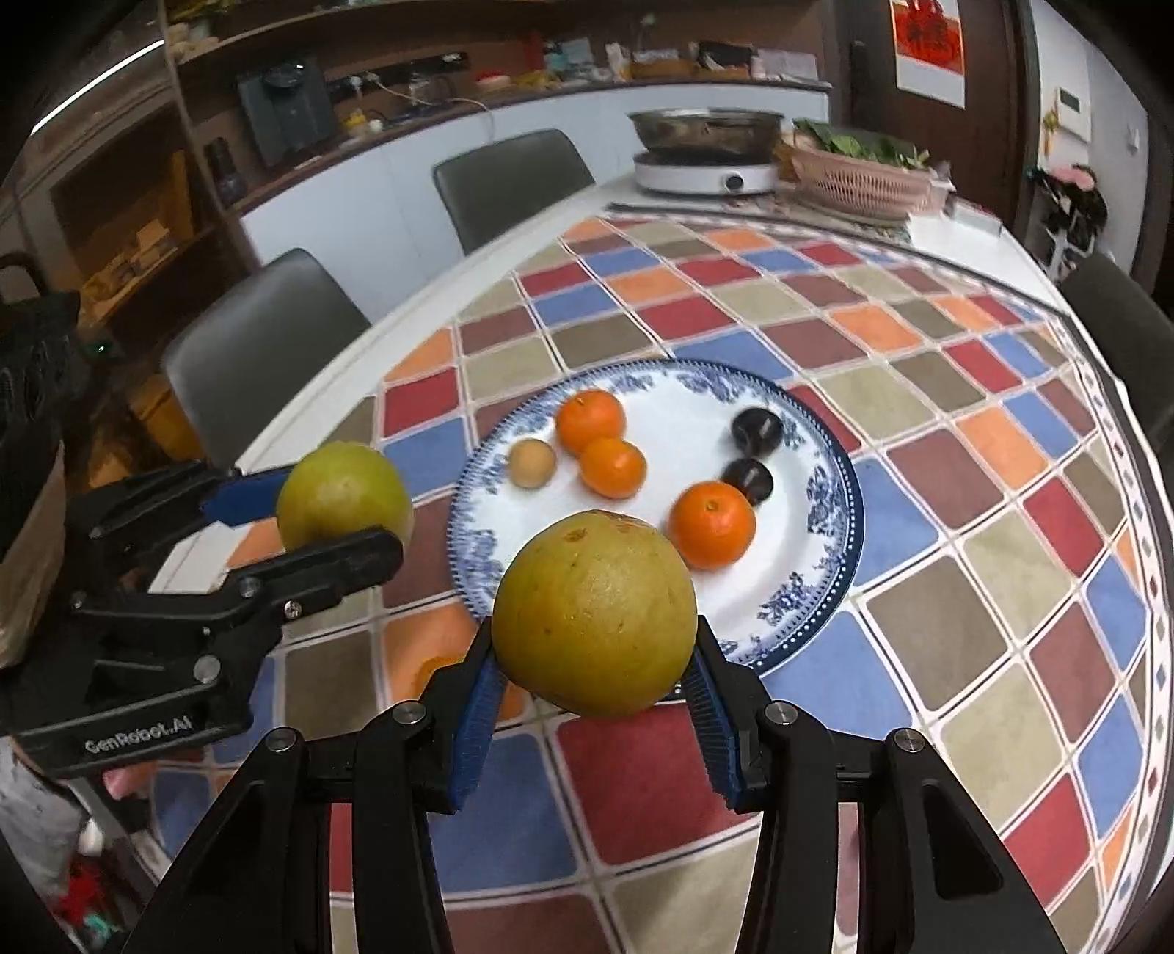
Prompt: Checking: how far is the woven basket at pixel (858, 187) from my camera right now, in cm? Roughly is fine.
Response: roughly 42 cm

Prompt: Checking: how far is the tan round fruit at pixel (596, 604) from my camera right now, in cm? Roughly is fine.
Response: roughly 9 cm

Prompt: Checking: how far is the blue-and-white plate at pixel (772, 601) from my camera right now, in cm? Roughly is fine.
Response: roughly 19 cm

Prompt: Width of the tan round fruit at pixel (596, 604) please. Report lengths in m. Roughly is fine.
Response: roughly 0.04 m

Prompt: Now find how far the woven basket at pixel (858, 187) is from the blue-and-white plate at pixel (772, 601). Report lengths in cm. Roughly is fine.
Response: roughly 60 cm

